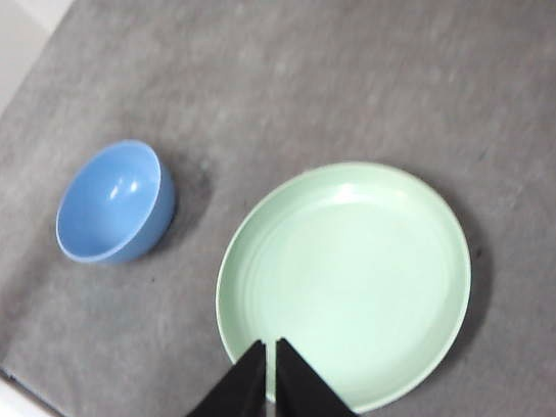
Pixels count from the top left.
Input: In the frame, is the green plate near (345, 265) to the right or to the left of the blue bowl near (116, 209)?
Output: Right.
Input: Would advancing the gripper 10 centimeters along its pointing direction leave the fingertips short of the point level with the green plate near (345, 265)?
Output: Yes.
